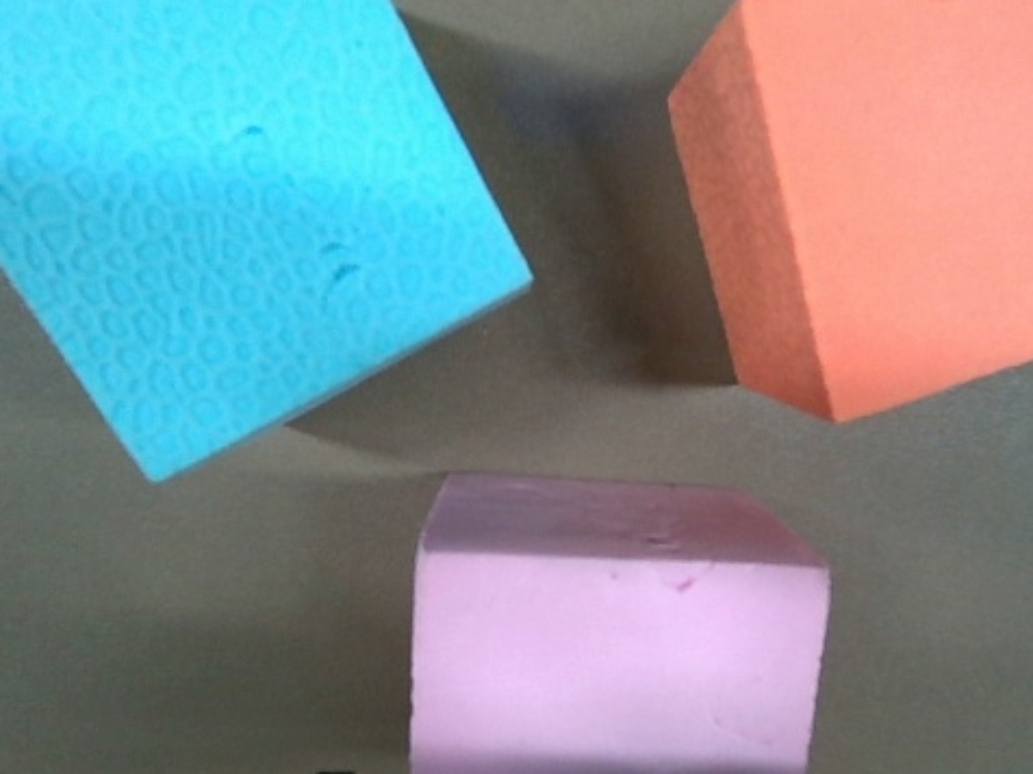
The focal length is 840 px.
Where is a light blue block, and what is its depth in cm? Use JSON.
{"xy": [220, 178], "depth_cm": 10.5}
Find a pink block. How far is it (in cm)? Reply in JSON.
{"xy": [619, 638], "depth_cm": 13.0}
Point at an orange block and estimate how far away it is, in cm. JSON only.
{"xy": [942, 172], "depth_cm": 11.8}
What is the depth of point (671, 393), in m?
0.181
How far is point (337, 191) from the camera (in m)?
0.108
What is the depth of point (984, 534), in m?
0.199
